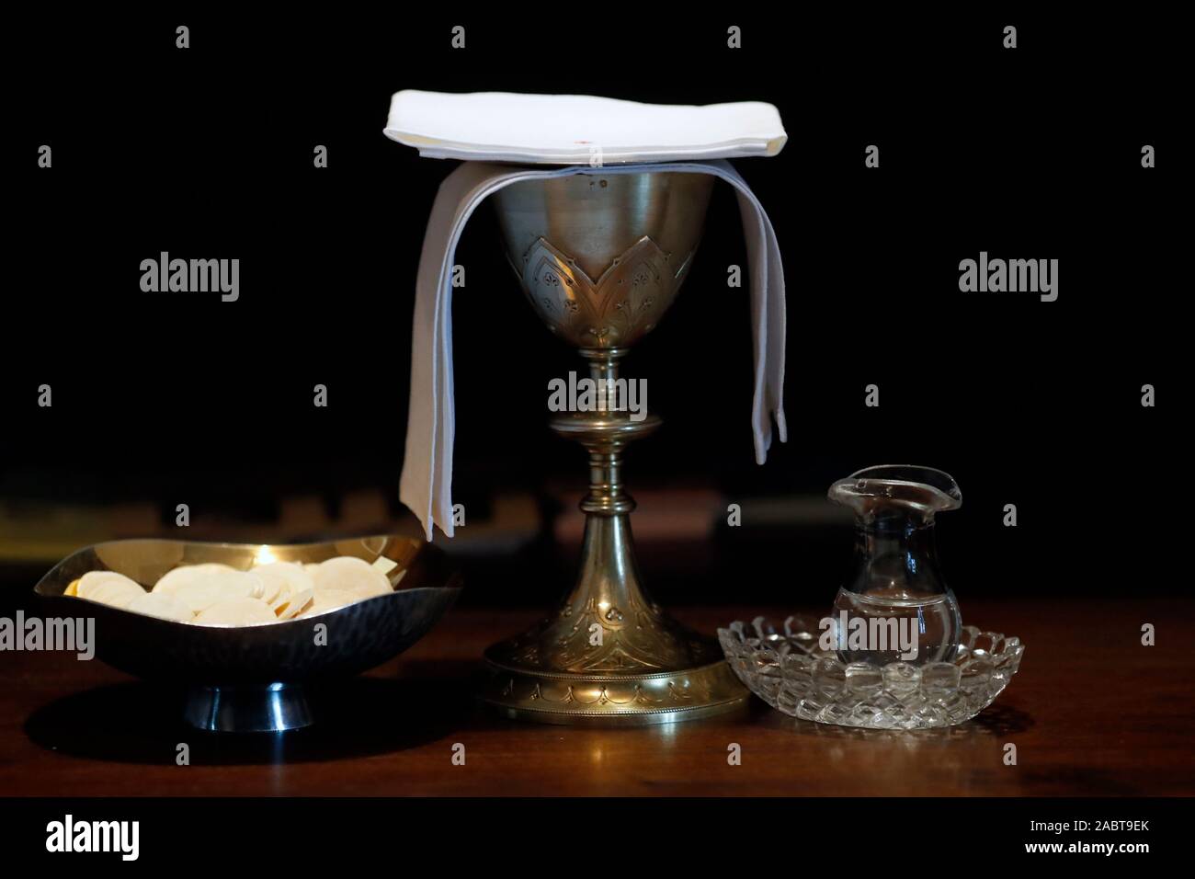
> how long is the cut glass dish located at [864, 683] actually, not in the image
0.107 m.
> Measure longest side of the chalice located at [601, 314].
0.217 m.
